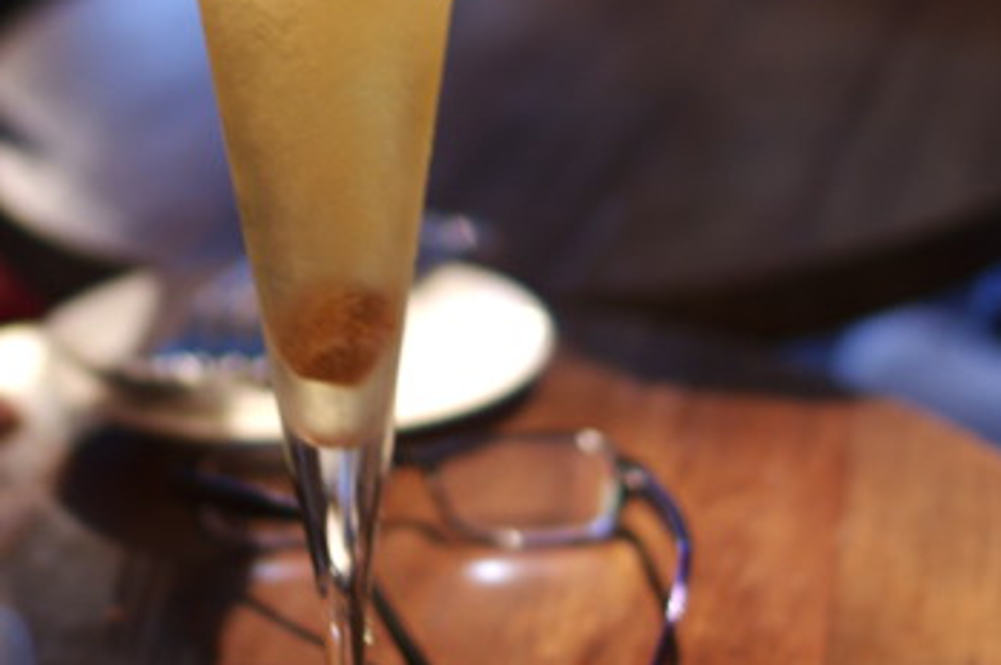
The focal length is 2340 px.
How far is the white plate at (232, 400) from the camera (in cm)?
80.3
